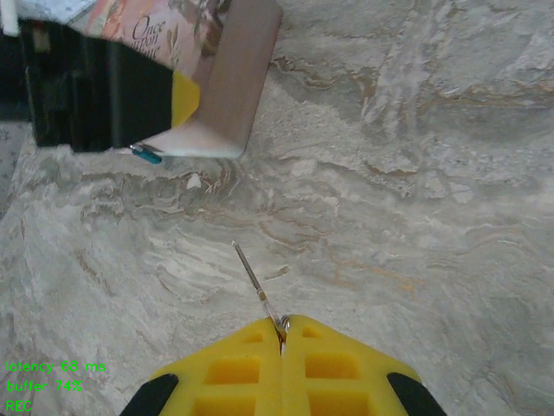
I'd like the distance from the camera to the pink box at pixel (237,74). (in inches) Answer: 12.2 inches
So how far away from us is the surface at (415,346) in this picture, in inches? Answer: 8.3 inches
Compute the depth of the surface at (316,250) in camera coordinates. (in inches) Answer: 10.4 inches
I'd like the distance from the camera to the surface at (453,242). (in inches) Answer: 8.5 inches
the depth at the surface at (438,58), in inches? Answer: 9.9 inches
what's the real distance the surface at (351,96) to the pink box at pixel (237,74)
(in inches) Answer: 4.2 inches
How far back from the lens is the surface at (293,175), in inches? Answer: 11.6 inches
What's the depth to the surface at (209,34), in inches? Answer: 10.8 inches
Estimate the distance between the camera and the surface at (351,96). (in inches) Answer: 11.2 inches
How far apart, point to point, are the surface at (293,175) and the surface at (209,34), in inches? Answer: 5.3 inches
